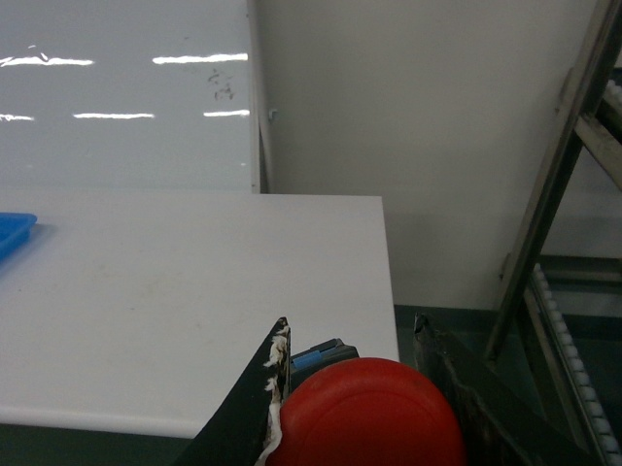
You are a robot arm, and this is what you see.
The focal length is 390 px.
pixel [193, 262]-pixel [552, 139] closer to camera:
pixel [193, 262]
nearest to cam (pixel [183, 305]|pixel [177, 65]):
pixel [183, 305]
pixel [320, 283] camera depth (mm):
573
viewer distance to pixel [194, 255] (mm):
625
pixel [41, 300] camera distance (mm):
548
